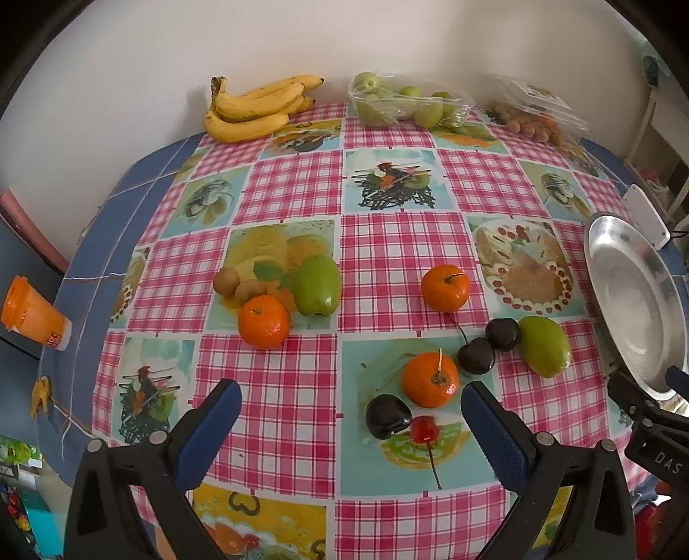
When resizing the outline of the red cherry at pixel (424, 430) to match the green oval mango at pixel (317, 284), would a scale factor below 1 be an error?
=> yes
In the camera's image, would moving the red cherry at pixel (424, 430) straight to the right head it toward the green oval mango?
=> no
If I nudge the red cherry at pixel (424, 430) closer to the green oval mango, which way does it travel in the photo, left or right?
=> left
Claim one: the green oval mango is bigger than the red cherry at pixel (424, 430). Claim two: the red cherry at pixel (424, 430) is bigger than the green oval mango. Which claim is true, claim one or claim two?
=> claim one
